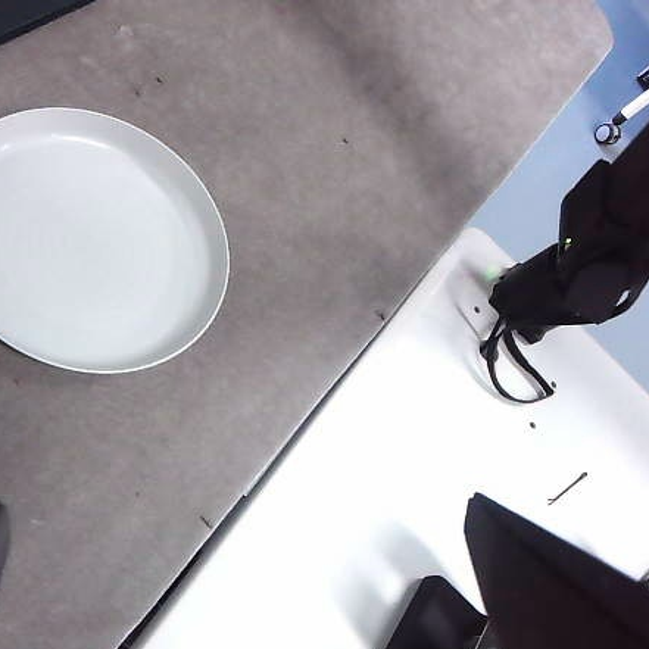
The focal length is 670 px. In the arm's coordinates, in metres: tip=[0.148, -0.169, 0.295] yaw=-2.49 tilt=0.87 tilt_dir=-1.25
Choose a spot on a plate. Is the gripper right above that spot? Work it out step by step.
Plate: pixel (83, 242)
Where the gripper would land: (57, 623)
Gap right in the image ≈ -0.012 m (measured in the arm's xy plane; from this camera angle, the point appears right of the landing spot)
Gap up in the image ≈ 0.230 m
Image right, in the arm's axes = (cos(yaw), sin(yaw)) = (cos(-2.49), sin(-2.49)) = (-0.795, -0.606)
Image up, in the arm's axes = (-sin(yaw), cos(yaw)) = (0.606, -0.795)
Move = gap right × image right + gap up × image up = -0.012 × (-0.795, -0.606) + 0.230 × (0.606, -0.795) = (0.149, -0.176) m
Target = tip + move = (0.148, -0.169) + (0.149, -0.176) = (0.297, -0.345) m
Length of the move = √(0.149² + (-0.176)²) = 0.231 m
Lined up (within 0.02 m)? 0.231 ≥ 0.02, so no
